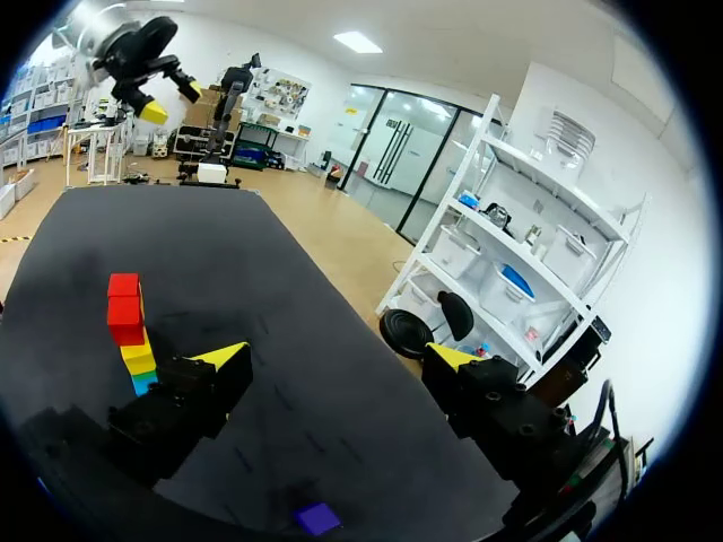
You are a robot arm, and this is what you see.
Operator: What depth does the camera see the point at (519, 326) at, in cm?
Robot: 118.4 cm
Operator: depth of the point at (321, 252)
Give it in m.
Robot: 2.245 m
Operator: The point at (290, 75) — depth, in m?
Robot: 3.102 m
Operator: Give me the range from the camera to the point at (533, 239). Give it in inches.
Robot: 41.4 in
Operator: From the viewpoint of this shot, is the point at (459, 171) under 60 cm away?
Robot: no
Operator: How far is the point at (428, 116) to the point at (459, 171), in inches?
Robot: 100.8 in
